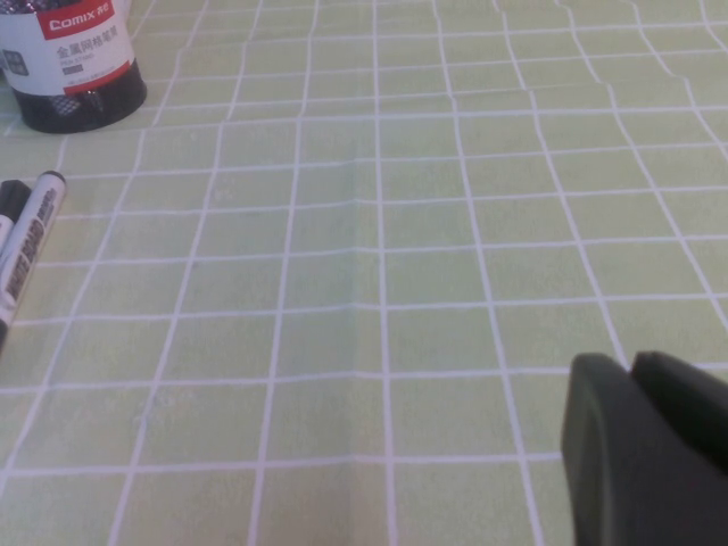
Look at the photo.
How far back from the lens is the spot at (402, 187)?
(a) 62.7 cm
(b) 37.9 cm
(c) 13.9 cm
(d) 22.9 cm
(b)
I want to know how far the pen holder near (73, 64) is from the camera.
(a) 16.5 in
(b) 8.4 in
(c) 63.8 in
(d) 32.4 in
(a)
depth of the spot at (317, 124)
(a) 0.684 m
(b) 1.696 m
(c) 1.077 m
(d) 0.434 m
(d)
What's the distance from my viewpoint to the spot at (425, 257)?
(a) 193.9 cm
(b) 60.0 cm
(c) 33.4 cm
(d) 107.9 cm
(c)
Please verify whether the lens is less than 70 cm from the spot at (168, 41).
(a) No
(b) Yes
(b)
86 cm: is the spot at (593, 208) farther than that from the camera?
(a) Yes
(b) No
(b)
